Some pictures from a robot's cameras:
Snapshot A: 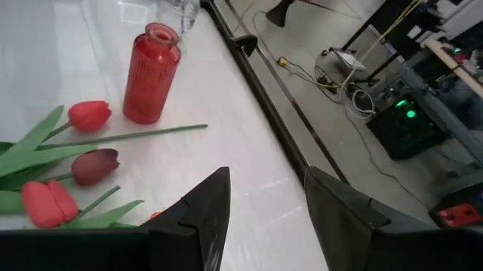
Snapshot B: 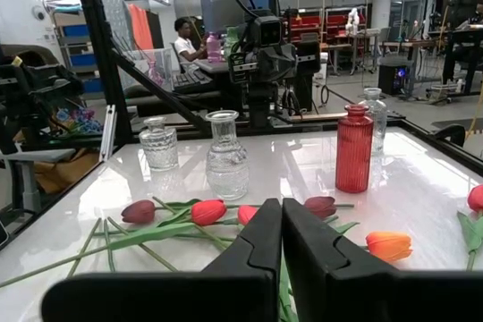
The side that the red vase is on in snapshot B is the right.
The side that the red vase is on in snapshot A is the left.
